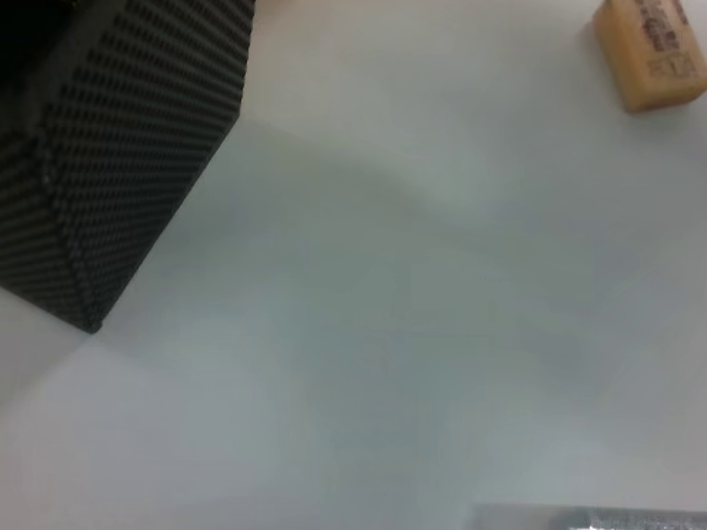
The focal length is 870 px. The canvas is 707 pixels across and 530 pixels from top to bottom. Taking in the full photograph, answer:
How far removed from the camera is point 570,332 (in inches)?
8.98

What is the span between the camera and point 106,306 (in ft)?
0.657

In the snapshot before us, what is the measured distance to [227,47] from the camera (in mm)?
184

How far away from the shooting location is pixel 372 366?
0.215 metres

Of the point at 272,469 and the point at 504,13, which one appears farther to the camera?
the point at 504,13

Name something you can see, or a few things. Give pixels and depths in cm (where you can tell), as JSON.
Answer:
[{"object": "black mesh pen holder", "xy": [50, 159]}, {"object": "tan eraser", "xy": [652, 49], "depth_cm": 25.0}]

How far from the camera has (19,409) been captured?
195 mm

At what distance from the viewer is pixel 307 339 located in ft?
0.702

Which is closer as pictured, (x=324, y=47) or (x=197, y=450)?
(x=197, y=450)

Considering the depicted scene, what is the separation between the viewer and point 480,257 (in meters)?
0.231

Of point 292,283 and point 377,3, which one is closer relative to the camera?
point 292,283

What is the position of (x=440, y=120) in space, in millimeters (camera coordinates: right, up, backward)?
(24, 40, -243)

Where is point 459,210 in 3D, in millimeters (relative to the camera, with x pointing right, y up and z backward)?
(28, 14, -234)

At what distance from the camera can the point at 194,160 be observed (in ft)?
0.680

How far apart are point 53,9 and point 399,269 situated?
0.364 ft

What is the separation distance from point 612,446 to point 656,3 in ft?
0.412
